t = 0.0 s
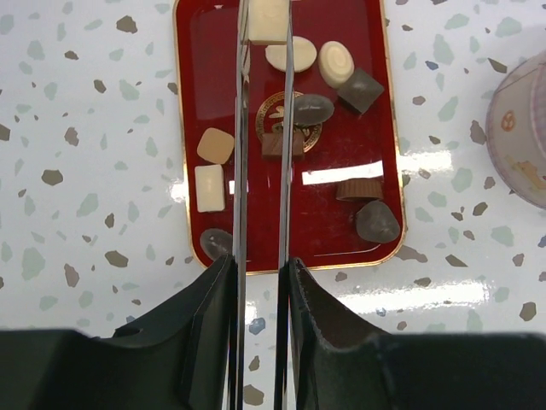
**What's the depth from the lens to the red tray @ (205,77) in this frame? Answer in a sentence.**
Its depth is about 28.1 centimetres.

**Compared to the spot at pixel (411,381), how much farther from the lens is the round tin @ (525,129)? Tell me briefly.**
By about 19.5 centimetres.

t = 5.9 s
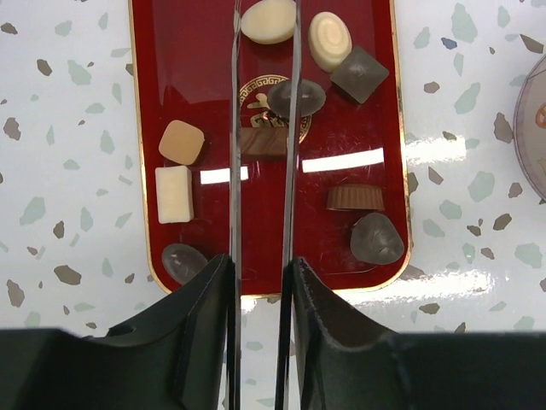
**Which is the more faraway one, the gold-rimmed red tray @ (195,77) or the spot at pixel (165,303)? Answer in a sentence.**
That's the gold-rimmed red tray @ (195,77).

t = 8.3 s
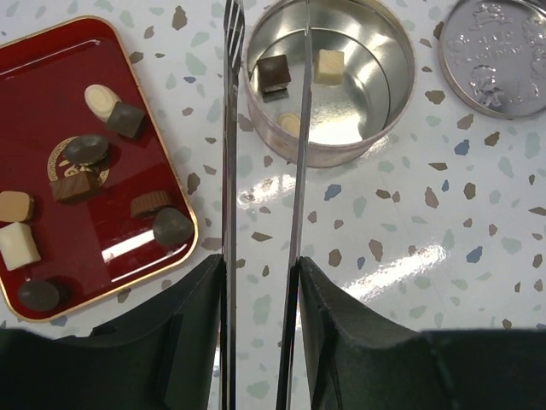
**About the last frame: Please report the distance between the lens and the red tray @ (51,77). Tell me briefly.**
Around 30.8 centimetres.

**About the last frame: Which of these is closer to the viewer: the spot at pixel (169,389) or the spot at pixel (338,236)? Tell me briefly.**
Should be the spot at pixel (169,389).

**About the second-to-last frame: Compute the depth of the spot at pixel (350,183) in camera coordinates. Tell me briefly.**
22.4 centimetres, roughly.

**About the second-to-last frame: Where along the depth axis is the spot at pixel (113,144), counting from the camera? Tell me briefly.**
Around 23.5 centimetres.

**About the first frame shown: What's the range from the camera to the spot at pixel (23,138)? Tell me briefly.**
Approximately 28.9 centimetres.

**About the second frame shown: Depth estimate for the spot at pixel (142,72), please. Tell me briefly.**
21.7 centimetres, roughly.

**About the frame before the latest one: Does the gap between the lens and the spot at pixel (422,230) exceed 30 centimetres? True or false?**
false

